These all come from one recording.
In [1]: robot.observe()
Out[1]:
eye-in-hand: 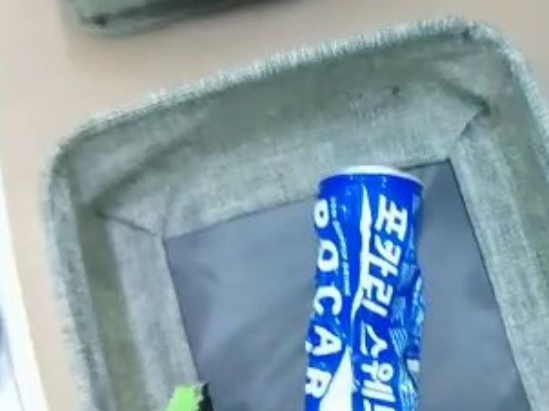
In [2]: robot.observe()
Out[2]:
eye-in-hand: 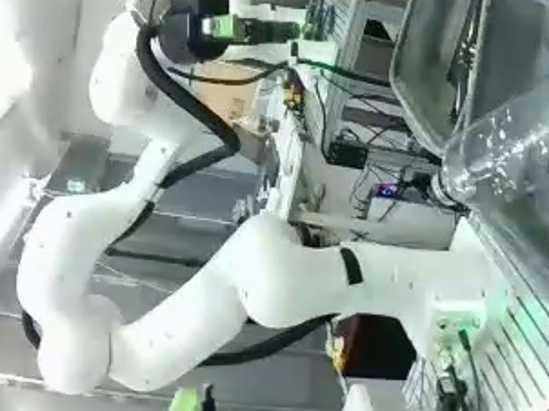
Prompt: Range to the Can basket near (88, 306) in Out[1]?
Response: 284 mm

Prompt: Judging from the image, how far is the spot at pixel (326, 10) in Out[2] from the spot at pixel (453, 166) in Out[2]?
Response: 2069 mm

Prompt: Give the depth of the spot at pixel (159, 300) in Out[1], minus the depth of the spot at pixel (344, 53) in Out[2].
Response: -1910 mm

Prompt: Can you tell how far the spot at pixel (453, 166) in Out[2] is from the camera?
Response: 620 mm

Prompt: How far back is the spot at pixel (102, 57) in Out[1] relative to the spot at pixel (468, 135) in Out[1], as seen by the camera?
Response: 54 mm

